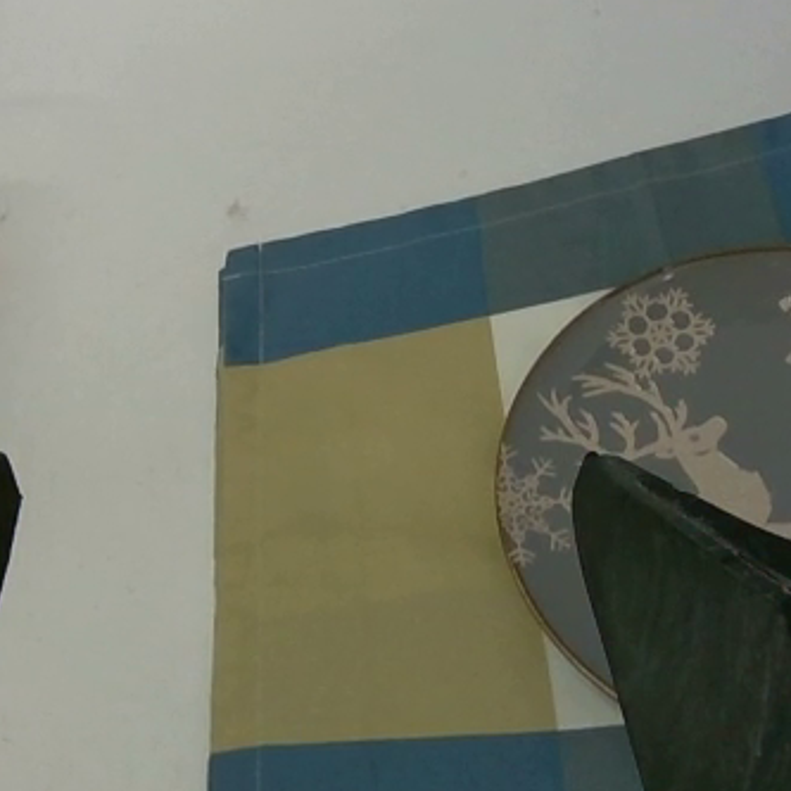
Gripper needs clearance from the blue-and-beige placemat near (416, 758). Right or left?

Left

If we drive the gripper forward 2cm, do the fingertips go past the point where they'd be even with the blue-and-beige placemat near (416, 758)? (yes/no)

No

